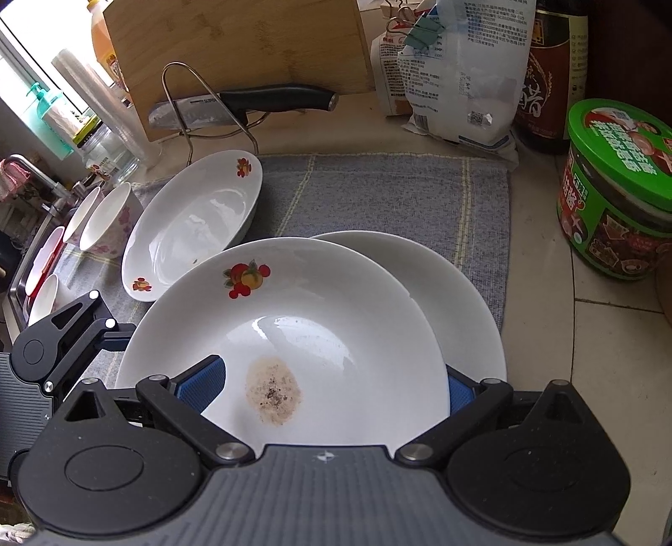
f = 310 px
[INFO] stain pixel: x=273, y=392
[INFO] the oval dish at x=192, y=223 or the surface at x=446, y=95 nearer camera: the surface at x=446, y=95
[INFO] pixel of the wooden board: x=234, y=46
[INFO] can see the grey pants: no
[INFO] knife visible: yes
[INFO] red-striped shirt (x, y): no red-striped shirt in this image
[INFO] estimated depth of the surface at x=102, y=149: 17.2 inches
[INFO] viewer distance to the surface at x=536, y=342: 5.7 inches
